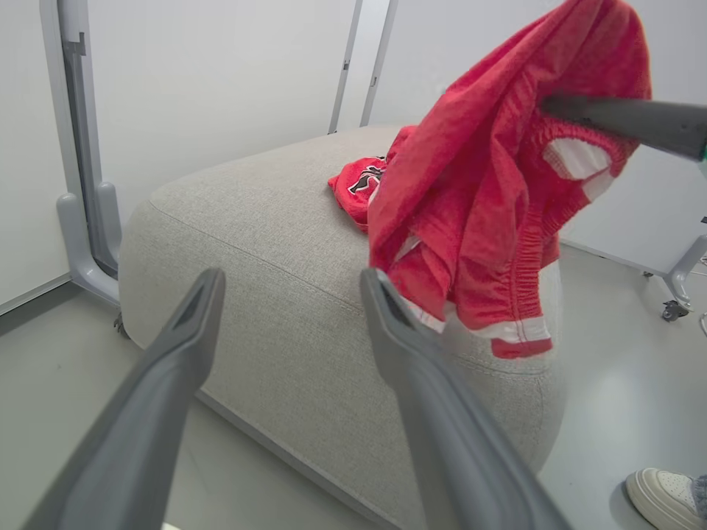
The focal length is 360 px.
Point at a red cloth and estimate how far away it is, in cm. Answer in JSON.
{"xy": [496, 170], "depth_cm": 20.2}
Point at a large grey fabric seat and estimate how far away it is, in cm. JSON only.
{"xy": [247, 218], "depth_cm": 43.1}
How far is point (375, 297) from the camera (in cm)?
8.9
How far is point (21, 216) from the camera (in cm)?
58.8
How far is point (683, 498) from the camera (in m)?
0.503
